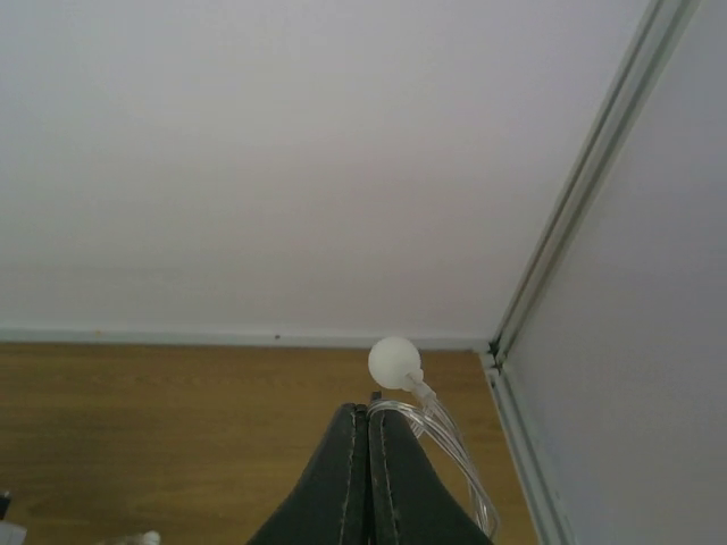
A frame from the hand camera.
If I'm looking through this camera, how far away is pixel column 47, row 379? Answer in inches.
23.1in

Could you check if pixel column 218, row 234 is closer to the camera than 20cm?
no

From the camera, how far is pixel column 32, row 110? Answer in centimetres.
44.6cm

